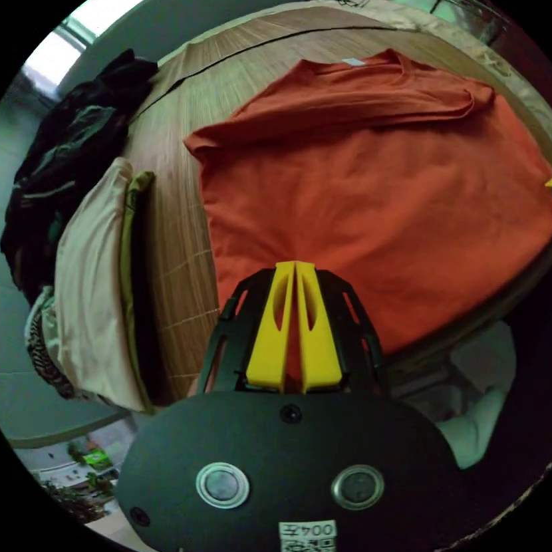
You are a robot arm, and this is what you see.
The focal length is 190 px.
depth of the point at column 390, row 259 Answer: From the lens, the point at column 390, row 259 is about 17.9 centimetres away.
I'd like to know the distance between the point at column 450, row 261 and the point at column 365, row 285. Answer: From the point at column 450, row 261 to the point at column 365, row 285 it is 11.3 centimetres.
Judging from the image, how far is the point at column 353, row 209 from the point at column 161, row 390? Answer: Measured in 3D, the distance from the point at column 353, row 209 to the point at column 161, row 390 is 43.2 centimetres.
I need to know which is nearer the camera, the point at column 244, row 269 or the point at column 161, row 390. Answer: The point at column 244, row 269 and the point at column 161, row 390 differ in depth, and the closer of them is the point at column 244, row 269.
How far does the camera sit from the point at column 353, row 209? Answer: The estimated depth of the point at column 353, row 209 from the camera is 20.0 centimetres.
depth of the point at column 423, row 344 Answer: The estimated depth of the point at column 423, row 344 from the camera is 16.8 centimetres.
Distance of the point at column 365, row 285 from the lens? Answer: In camera coordinates, the point at column 365, row 285 has a depth of 18.5 centimetres.
